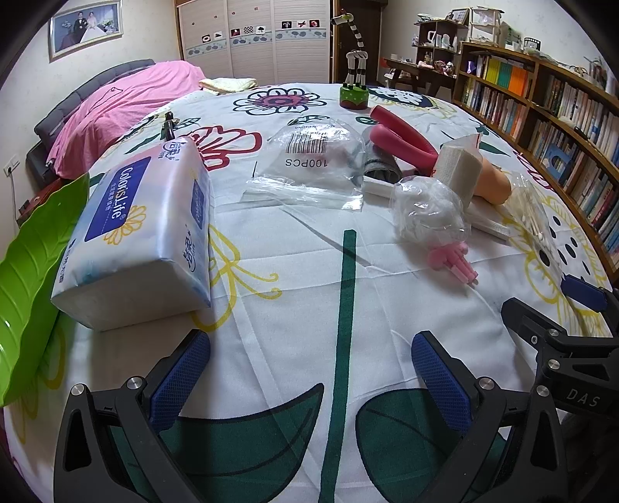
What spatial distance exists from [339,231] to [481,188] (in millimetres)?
143

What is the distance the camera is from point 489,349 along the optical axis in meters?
0.102

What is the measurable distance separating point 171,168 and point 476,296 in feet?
0.669

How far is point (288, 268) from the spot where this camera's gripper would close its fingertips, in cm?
3.4

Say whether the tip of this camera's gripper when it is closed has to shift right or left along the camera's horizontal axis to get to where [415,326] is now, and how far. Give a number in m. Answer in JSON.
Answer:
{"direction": "right", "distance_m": 0.055}

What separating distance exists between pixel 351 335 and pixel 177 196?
11.4 cm

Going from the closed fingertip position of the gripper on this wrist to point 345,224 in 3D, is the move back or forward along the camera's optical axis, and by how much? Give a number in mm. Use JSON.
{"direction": "forward", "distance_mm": 24}

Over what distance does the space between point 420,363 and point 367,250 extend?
0.242 feet

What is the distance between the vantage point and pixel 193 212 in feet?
0.406

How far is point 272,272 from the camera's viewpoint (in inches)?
5.23

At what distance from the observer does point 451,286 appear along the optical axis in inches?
4.98

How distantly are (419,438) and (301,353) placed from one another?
2.82 inches

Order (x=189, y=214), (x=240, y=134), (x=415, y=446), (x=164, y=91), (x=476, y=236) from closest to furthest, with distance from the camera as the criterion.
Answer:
(x=415, y=446)
(x=189, y=214)
(x=476, y=236)
(x=240, y=134)
(x=164, y=91)

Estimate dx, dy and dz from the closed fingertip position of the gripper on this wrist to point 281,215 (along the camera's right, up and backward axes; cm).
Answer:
(-2.0, 6.7, -2.9)

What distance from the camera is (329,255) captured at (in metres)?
0.140

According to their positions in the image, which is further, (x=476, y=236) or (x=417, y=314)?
(x=476, y=236)

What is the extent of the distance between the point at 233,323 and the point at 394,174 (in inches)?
6.18

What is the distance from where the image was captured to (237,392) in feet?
0.310

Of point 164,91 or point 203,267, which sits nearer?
point 203,267

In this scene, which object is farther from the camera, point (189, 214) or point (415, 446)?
point (189, 214)

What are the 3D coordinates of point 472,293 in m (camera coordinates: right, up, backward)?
(0.101, -0.020, -0.123)

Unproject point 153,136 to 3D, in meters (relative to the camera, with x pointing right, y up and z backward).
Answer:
(-0.253, 0.203, -0.281)

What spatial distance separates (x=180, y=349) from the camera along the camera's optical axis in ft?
0.280

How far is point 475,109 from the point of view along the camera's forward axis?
1.066 m

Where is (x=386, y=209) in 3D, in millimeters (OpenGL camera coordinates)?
(55, 38, -164)

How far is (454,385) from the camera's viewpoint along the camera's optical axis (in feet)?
0.211

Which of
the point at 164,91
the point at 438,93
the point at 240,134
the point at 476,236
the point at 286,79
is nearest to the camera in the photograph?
the point at 476,236
